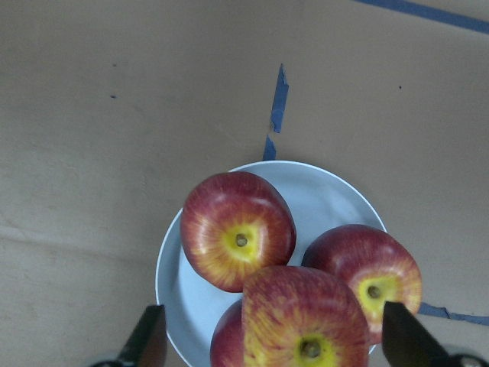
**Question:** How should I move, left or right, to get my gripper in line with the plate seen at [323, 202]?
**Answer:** Relative to the gripper, the plate seen at [323, 202] is on the right.

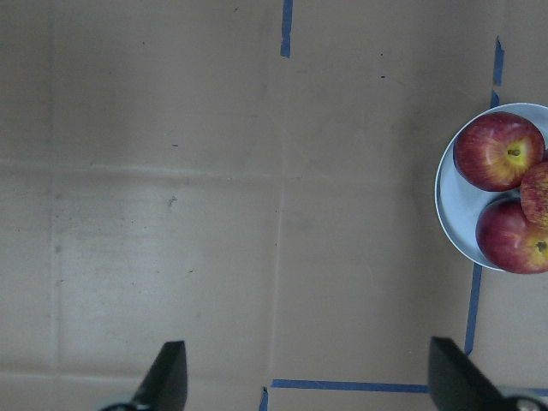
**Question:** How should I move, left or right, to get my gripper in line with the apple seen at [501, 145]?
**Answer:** Relative to the gripper, the apple seen at [501, 145] is on the right.

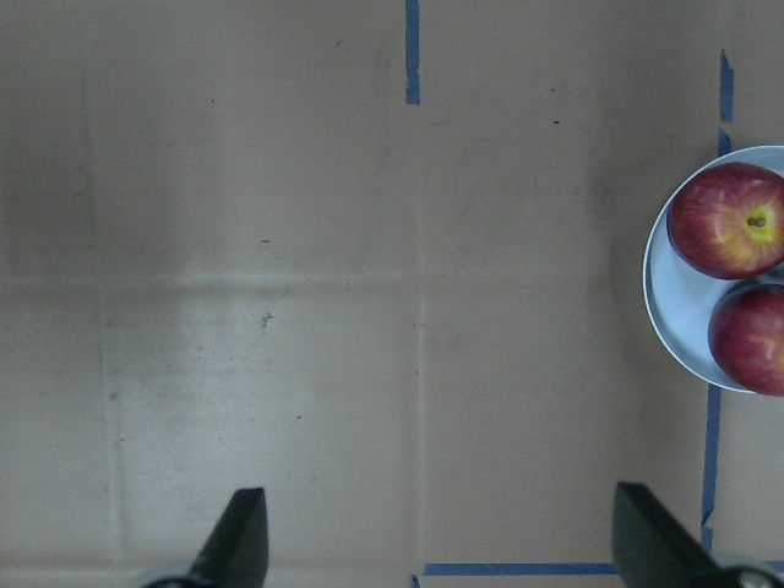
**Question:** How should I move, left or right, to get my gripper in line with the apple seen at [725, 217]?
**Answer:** Relative to the gripper, the apple seen at [725, 217] is on the right.

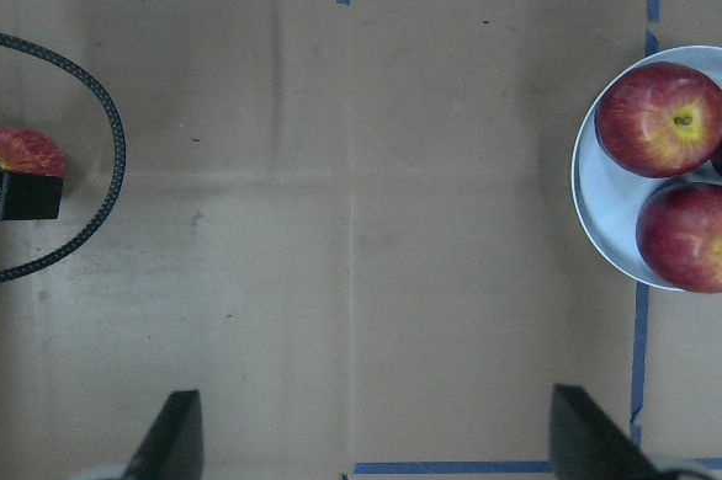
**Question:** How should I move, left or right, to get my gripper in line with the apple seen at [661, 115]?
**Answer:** Relative to the gripper, the apple seen at [661, 115] is on the right.

